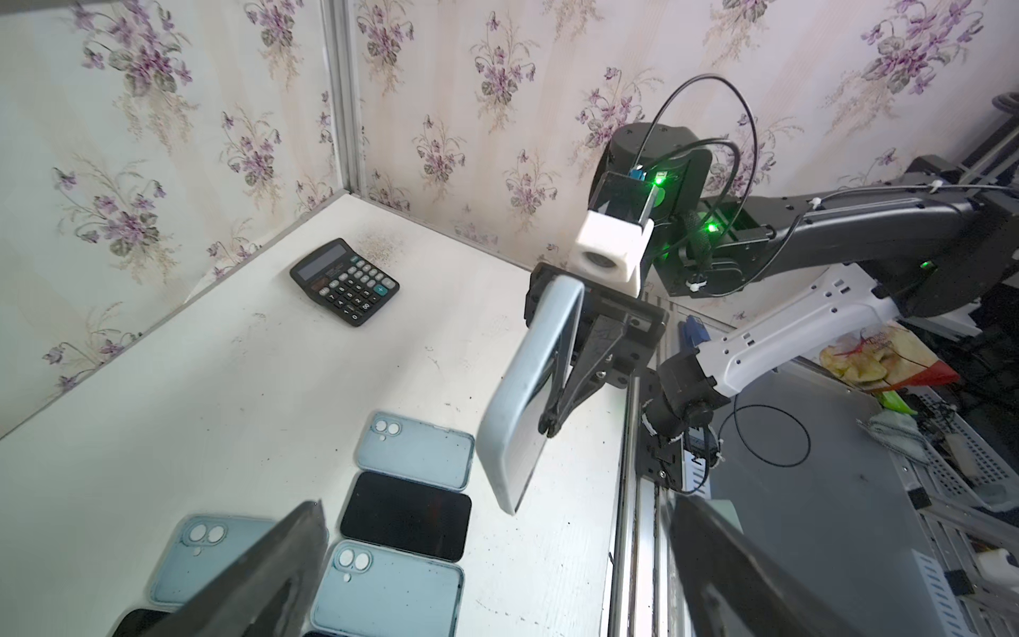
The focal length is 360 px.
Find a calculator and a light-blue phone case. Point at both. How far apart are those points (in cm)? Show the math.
Calculator: at (337, 277), depth ≈ 62.7 cm
Light-blue phone case: at (412, 449), depth ≈ 49.0 cm
Difference in the image plane ≈ 28.6 cm
Depth difference = 62.7 - 49.0 = 13.7 cm
Total distance = √(difference in the image plane² + depth difference²) = √(28.6² + 13.7²) = 31.7 cm
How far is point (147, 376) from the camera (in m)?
0.479
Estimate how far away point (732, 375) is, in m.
0.456
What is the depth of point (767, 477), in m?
0.583
